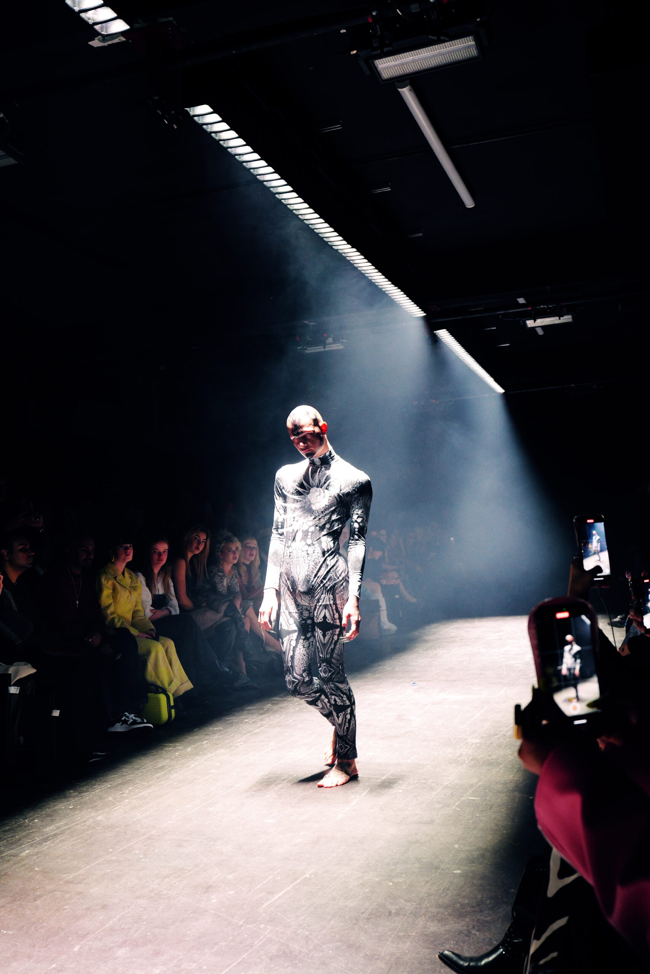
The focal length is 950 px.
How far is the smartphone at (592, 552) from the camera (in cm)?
219.0
